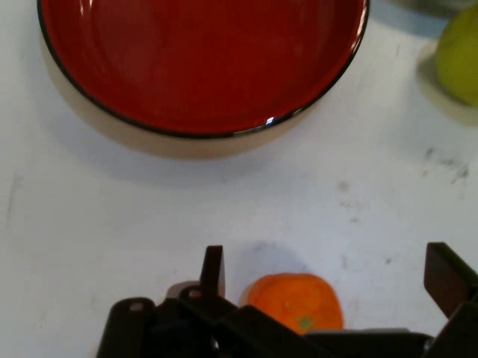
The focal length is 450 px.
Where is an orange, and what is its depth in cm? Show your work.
Position in the image: (297, 300)
Edges: (246, 303), (339, 303)
Apparent span = 339 - 246 = 93 px
Actual span ≈ 5.7 cm
Depth = focal length * actual span / apparent span = 450 * 5.7 / 93 = 27.6 cm
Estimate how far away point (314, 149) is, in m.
0.345
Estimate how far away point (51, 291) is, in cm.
31.0
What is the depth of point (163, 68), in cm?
35.7
